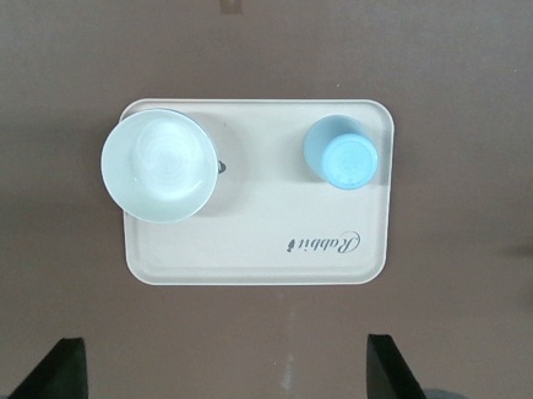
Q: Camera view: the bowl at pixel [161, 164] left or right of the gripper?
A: Left
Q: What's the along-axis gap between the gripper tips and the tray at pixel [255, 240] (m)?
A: Approx. 0.399 meters
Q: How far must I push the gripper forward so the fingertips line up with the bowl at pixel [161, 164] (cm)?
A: Approx. 36.5 centimeters
